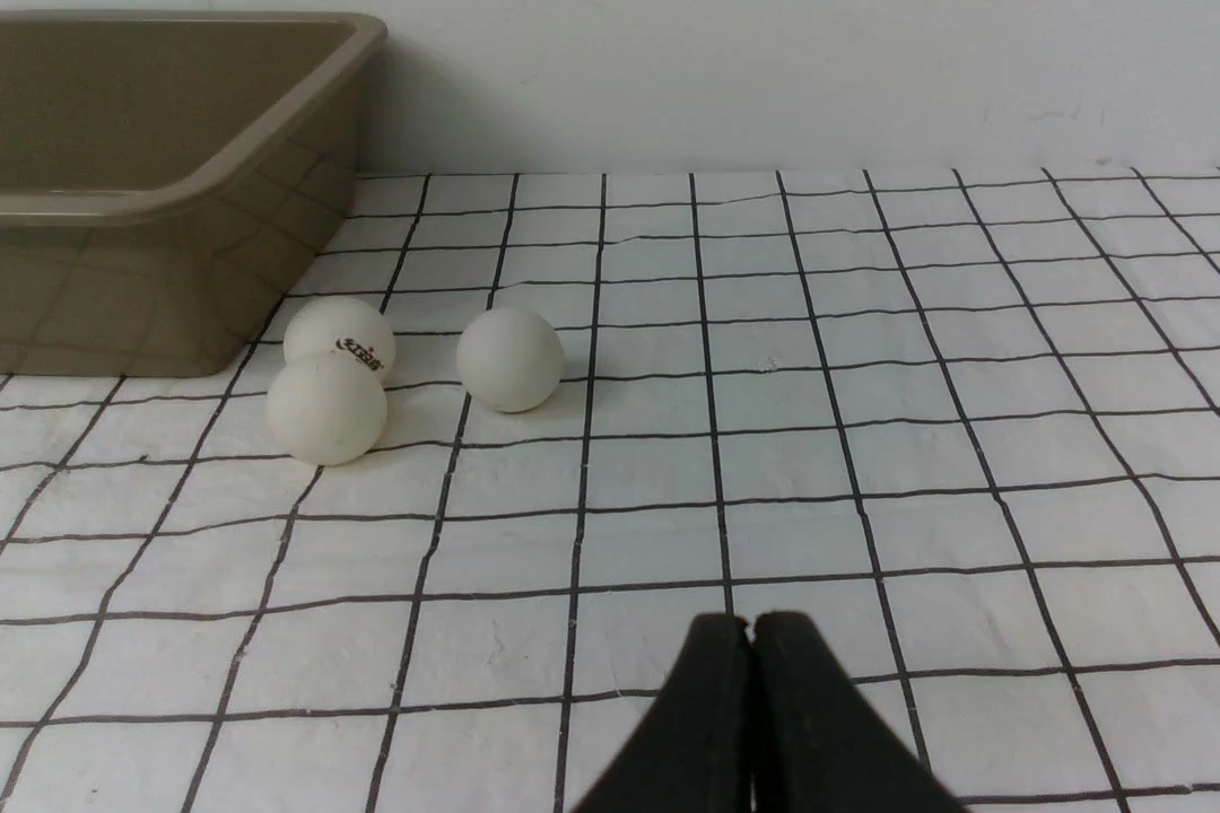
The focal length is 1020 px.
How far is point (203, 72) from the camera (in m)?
0.514
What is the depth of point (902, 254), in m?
0.493
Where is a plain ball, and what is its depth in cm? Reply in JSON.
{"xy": [327, 408], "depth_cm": 35.2}
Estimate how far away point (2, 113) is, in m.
0.529
